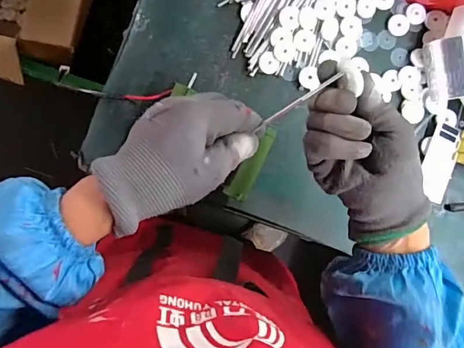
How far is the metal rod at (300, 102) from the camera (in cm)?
34.0
